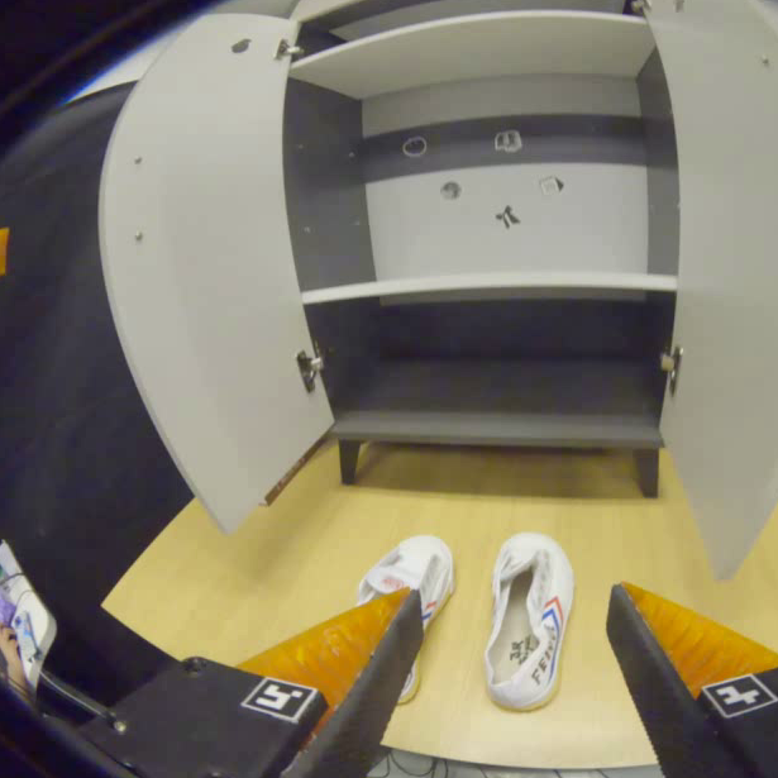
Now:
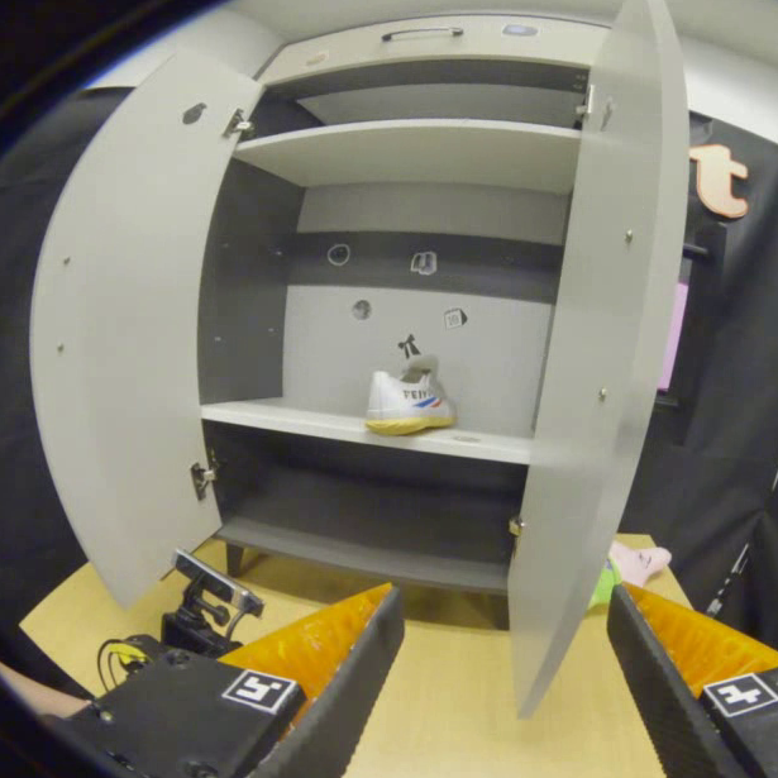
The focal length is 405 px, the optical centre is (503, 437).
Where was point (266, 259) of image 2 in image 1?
[340, 161]
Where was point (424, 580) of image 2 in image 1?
[565, 438]
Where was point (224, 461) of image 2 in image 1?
[330, 350]
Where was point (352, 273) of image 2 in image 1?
[433, 161]
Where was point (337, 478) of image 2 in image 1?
[451, 363]
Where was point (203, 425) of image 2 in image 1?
[305, 312]
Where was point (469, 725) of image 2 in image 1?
hidden
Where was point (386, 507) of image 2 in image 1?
[513, 381]
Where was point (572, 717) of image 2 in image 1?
[740, 586]
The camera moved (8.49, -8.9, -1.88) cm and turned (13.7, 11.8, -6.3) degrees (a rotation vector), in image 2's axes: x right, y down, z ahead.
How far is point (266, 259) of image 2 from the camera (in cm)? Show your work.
Match in image 1: (340, 161)
Lens distortion: too large to triangulate
Depth by eye ≈ 54.3 cm
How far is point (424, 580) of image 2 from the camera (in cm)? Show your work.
Match in image 1: (565, 438)
Lens distortion: too large to triangulate
Depth by eye ≈ 49.8 cm
